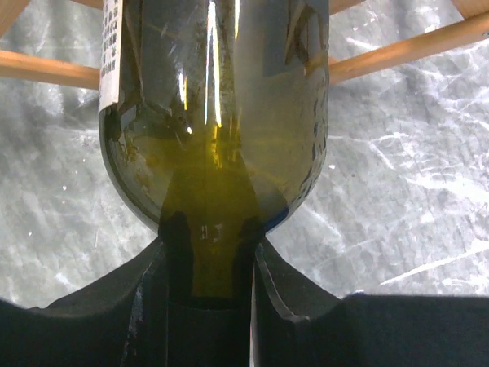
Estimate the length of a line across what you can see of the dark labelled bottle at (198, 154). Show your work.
Actual span ~ 6.9 cm
Edge pixels: (103, 154), (323, 154)
Apparent span = 323 - 103 = 220 px
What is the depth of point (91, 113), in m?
0.27
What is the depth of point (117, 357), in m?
0.07
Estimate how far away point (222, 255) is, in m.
0.11
